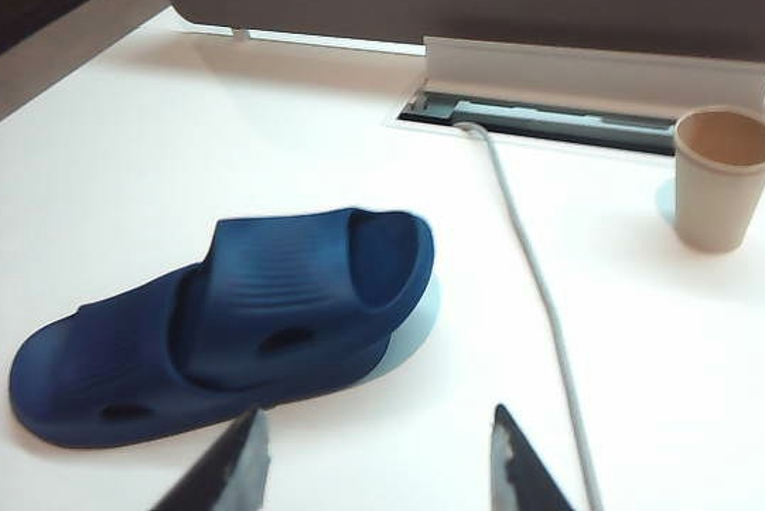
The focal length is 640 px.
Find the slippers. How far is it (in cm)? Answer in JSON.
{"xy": [234, 312], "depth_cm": 40.6}
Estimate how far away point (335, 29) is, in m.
0.85
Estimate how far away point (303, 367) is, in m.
0.43
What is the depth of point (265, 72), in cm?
85.7
